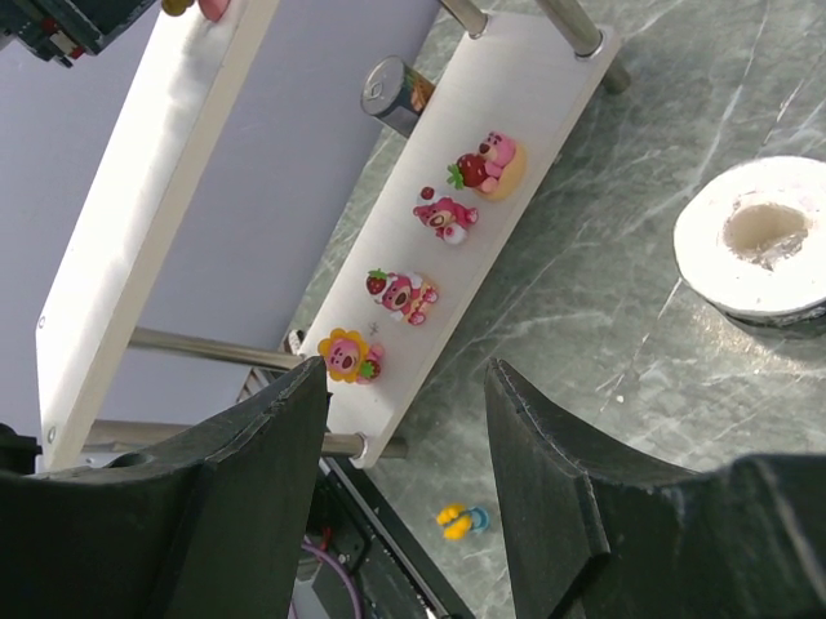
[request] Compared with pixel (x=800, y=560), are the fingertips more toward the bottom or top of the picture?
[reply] top
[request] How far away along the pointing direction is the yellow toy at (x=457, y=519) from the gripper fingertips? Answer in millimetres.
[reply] 70 mm
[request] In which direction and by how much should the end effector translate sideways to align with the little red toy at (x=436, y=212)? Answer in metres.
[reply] 0.017 m right
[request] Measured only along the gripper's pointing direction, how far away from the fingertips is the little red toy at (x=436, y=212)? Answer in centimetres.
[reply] 29.9 cm
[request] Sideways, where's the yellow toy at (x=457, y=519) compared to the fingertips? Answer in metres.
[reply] 0.038 m right
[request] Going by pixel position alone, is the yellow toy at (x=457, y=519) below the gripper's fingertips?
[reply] yes
